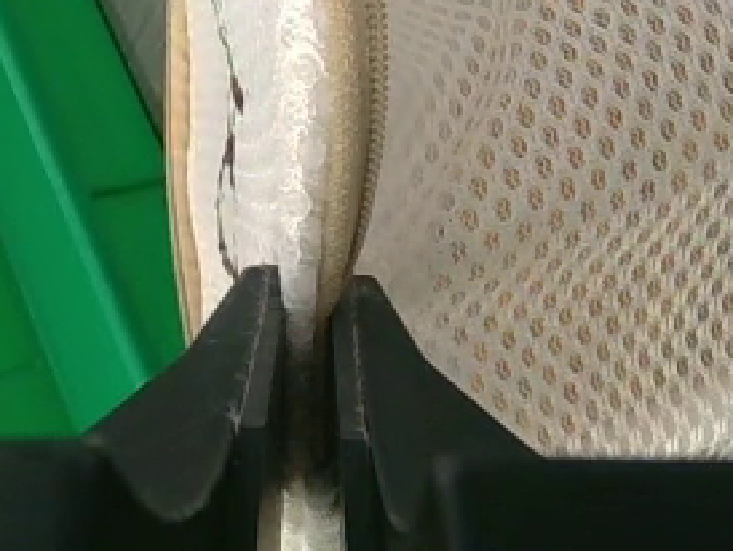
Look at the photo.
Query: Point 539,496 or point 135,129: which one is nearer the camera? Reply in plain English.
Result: Point 539,496 is in front.
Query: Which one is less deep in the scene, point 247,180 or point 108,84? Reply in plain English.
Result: Point 247,180.
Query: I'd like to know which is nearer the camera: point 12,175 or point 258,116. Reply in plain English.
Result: That would be point 258,116.
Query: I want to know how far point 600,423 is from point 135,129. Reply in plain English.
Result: Straight line: 0.350 m.
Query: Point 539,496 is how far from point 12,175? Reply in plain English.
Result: roughly 0.631 m
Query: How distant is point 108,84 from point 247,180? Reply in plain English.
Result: Around 0.349 m.
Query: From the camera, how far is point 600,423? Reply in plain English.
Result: It's roughly 0.167 m from the lens.
